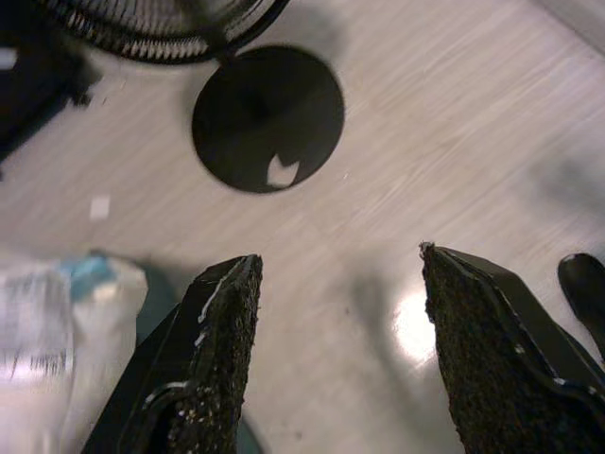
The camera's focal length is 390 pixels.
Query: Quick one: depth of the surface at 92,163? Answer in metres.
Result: 0.869 m
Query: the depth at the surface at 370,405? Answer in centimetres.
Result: 63.9 cm
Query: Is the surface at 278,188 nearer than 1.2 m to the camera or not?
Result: yes
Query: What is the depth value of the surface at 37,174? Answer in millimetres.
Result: 891 mm
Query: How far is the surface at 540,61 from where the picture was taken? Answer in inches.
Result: 26.9 in
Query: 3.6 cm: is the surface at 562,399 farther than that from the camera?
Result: yes
